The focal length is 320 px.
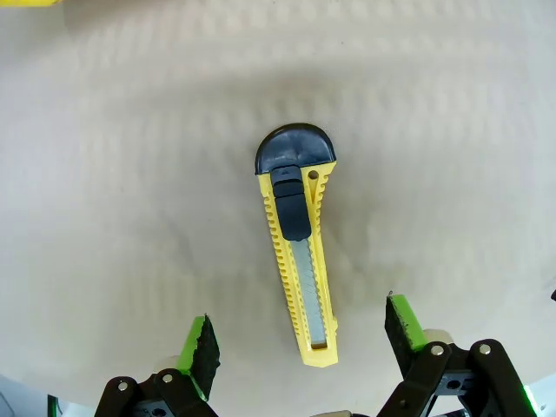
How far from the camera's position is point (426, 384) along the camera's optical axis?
0.072 meters

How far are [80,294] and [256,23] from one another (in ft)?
0.676

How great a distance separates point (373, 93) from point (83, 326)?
25.0 centimetres

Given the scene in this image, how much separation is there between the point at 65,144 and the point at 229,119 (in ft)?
0.335

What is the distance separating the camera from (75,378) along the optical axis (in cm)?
23.0

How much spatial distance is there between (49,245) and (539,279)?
0.343 meters

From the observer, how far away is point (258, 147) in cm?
14.8

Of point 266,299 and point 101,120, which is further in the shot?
point 266,299

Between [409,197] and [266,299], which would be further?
[266,299]

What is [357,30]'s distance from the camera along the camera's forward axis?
0.126 meters

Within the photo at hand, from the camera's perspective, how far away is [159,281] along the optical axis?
7.00 inches

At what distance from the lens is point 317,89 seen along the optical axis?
137 millimetres

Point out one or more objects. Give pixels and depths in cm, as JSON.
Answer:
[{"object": "knife", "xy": [300, 252], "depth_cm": 15.7}]

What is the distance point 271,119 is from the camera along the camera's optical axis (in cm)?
14.3

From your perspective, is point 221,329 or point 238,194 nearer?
point 238,194

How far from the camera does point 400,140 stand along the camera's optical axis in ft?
0.465

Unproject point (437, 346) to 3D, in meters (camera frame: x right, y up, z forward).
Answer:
(0.053, -0.045, 0.088)

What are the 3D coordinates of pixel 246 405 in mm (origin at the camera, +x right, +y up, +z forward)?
(-24, -153, 214)
